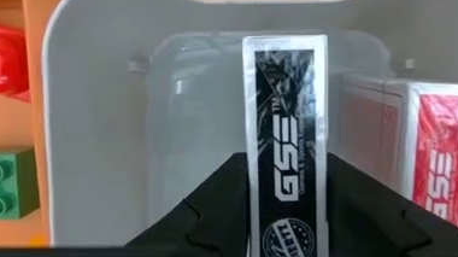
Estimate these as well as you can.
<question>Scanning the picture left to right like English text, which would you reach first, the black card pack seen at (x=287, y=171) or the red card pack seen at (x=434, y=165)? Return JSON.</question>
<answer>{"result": "the black card pack"}</answer>
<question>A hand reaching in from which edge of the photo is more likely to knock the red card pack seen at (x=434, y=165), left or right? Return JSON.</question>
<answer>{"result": "right"}</answer>
